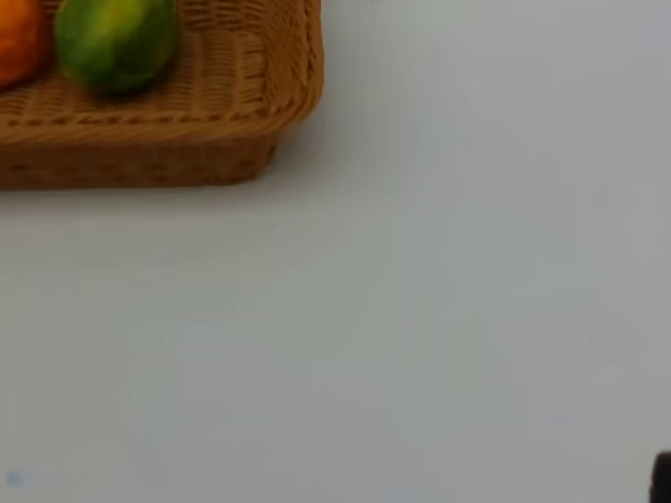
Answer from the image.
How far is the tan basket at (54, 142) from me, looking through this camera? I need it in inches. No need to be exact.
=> 19 in
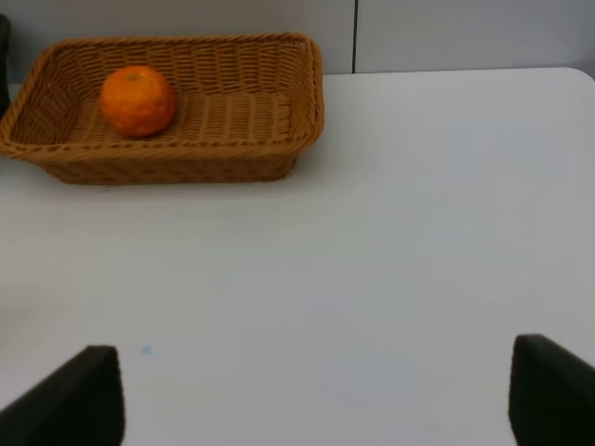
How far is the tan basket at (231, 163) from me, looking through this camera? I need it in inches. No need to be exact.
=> 20 in
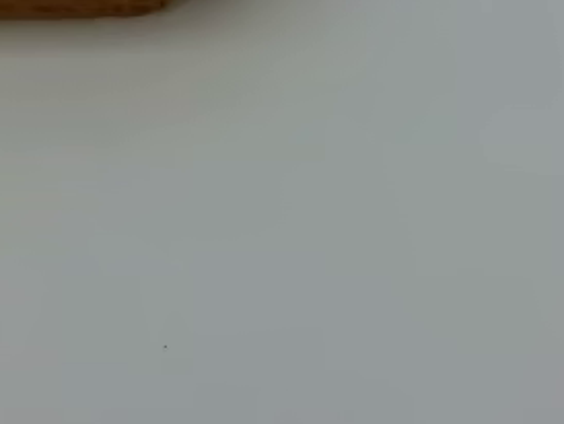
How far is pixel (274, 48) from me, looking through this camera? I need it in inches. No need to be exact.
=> 21 in
